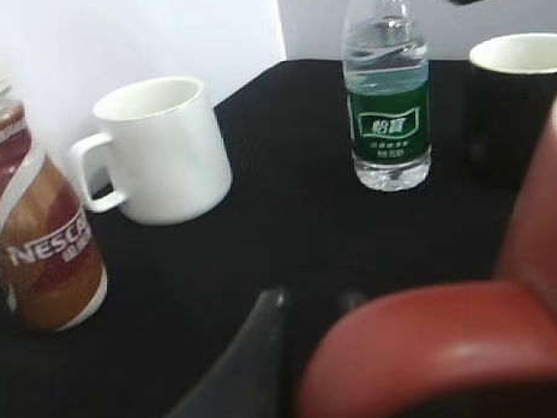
(1) Estimate how far the surface at (407, 136) lies from the surface at (42, 4) in the physical scene. No need to be exact. Spell it out.
Solution: Twenty-nine centimetres
(2) Would you say the surface at (166, 45) sits under 90 centimetres away from the camera? Answer yes or no.
Solution: Yes
(3) The surface at (407, 136) is how far from the camera? No need to be exact. Spell it out.
Solution: Forty-two centimetres
